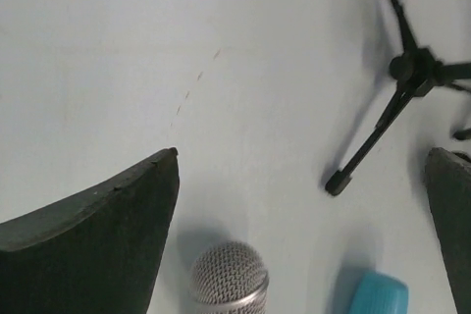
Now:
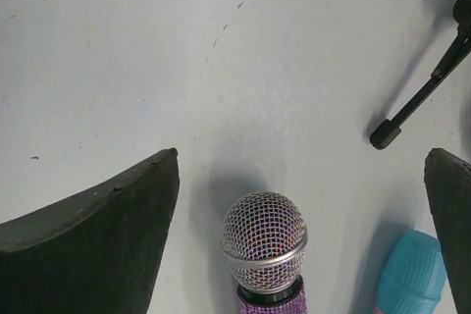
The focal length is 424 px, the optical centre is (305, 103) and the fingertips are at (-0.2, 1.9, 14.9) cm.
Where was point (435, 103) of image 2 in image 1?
[383, 152]
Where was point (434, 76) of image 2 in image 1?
[377, 127]
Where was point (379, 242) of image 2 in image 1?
[342, 286]
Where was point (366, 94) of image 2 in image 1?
[318, 148]
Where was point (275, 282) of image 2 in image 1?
out of view
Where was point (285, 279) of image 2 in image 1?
out of view
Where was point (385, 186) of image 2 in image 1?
[343, 231]
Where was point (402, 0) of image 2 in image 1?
[345, 64]
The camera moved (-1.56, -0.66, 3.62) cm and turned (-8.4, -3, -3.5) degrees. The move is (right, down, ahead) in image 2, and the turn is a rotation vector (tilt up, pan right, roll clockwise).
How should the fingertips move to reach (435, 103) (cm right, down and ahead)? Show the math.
Match in image 1: (383, 152)
Lens distortion: small
Without the rotation = (383, 152) rotated by (8.4, 3, 3.5) degrees = (404, 95)
Disparity in x = 404 − 435 = -31 px
Pixels from centre = 404 − 305 = 99 px
Depth = (focal length × move right − pixels from centre × move ahead) ÷ disparity = (424 × (-1.56) − 99 × 3.62) ÷ (-31) = (-661.44 − 358.38) ÷ (-31) = -1019.82 ÷ (-31) = 32.9 cm
Right of the camera = (x − centre x) × depth ÷ focal length = (435 − 305) × 32.9 ÷ 424 = 10.1 cm
Down from the camera = (y − centre y) × depth ÷ focal length = (103 − 103) × 32.9 ÷ 424 = 0.0 cm
From the fingertips = (right, down, depth) − fingertips = (10.1, 0.0, 32.9) − (-0.2, 1.9, 14.9) = (10.3, -1.9, 18.0) cm
Between the fingers? no
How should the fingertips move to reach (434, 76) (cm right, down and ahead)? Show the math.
Match in image 1: (377, 127)
Lens distortion: small
Without the rotation = (377, 127) rotated by (8.4, 3, 3.5) degrees = (401, 70)
Disparity in x = 401 − 434 = -33 px
Pixels from centre = 401 − 305 = 96 px
Depth = (focal length × move right − pixels from centre × move ahead) ÷ disparity = (424 × (-1.56) − 96 × 3.62) ÷ (-33) = (-661.44 − 347.52) ÷ (-33) = -1008.96 ÷ (-33) = 30.6 cm
Right of the camera = (x − centre x) × depth ÷ focal length = (434 − 305) × 30.6 ÷ 424 = 9.3 cm
Down from the camera = (y − centre y) × depth ÷ focal length = (76 − 103) × 30.6 ÷ 424 = -1.9 cm
From the fingertips = (right, down, depth) − fingertips = (9.3, -1.9, 30.6) − (-0.2, 1.9, 14.9) = (9.5, -3.8, 15.7) cm
Between the fingers? no
